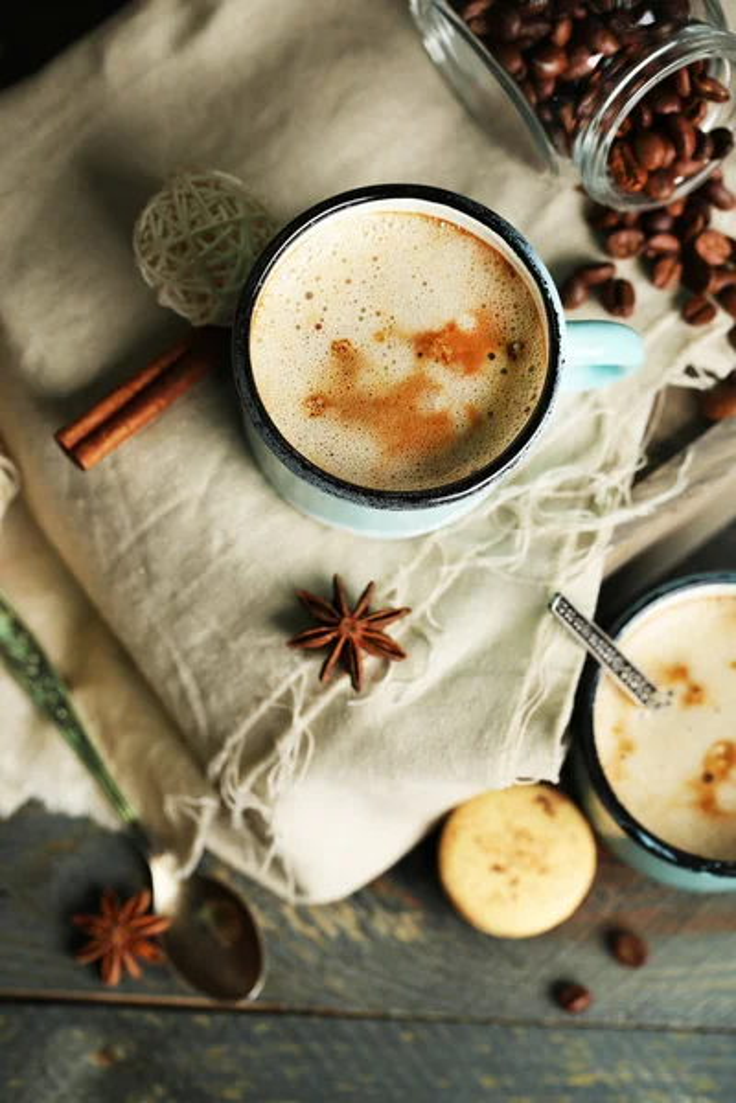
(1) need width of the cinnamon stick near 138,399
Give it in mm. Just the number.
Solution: 13
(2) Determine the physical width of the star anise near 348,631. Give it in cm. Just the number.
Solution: 3.0
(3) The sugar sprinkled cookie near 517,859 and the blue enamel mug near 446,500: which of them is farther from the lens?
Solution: sugar sprinkled cookie
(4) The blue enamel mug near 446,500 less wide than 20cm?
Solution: yes
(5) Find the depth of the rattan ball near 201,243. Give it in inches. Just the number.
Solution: 16.9
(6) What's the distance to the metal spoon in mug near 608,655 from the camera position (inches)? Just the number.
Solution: 18.1
